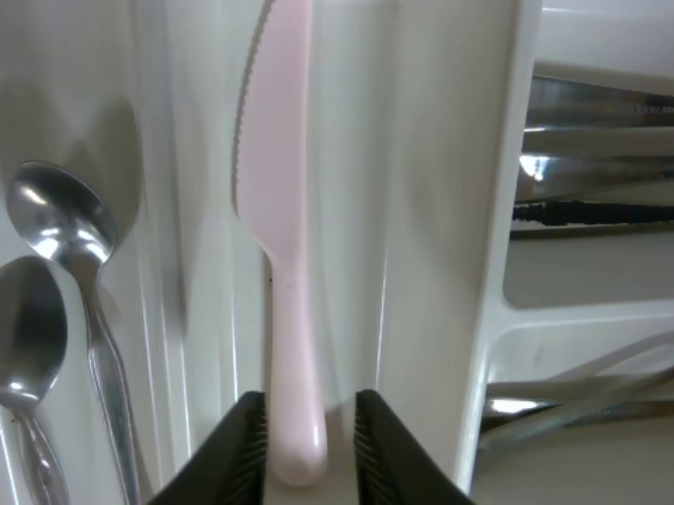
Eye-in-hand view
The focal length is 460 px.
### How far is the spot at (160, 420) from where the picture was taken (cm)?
16.2 centimeters

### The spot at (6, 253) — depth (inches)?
5.4 inches

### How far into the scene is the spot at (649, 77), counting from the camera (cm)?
16.5 centimeters

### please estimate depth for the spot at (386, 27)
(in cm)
13.6 centimeters

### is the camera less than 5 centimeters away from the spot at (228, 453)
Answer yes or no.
no

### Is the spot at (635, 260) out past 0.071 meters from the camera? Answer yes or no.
yes

